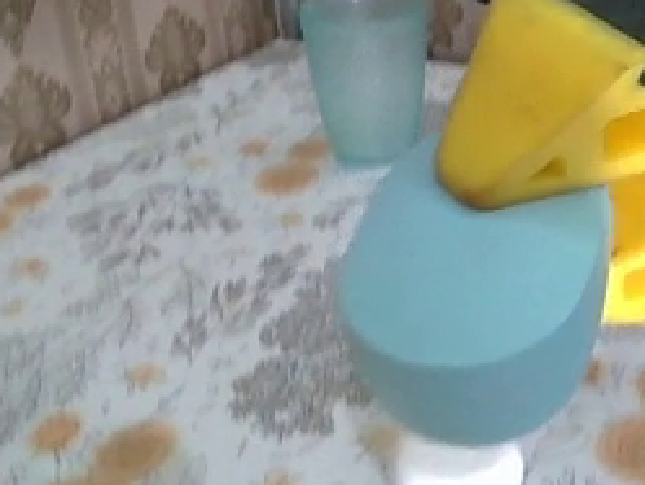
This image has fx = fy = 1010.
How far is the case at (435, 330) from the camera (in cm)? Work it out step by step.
True size ≈ 4.0 cm
Opposite edges: (338, 299), (582, 378)
Size in pixels = √((582 − 338)² + (378 − 299)²) = 256 px
Distance from the camera = focal length × true size / size in pixels = 1010 × 4.0 / 256 = 15.8 cm
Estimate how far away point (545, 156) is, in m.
0.16
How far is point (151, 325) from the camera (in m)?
0.48
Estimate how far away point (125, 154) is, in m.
0.67
